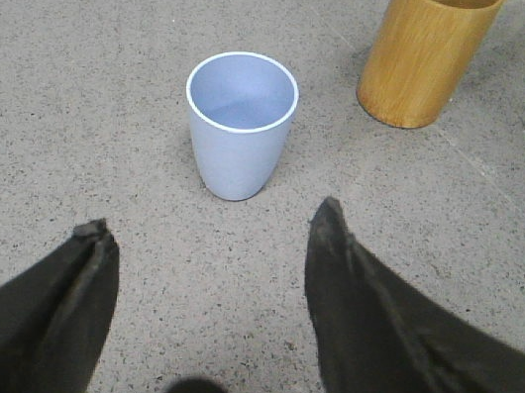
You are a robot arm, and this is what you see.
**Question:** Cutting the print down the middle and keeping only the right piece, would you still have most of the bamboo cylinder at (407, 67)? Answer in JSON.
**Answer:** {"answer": "yes"}

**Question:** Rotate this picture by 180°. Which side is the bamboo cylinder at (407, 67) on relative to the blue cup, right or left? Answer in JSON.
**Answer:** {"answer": "left"}

